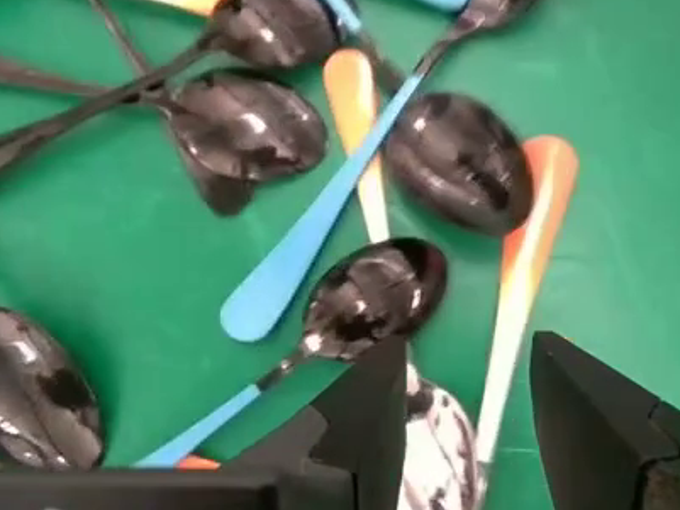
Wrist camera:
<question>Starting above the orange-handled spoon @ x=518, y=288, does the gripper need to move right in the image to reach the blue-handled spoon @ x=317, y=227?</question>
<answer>No</answer>
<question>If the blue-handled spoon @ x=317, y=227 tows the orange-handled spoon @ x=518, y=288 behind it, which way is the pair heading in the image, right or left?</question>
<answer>Left</answer>
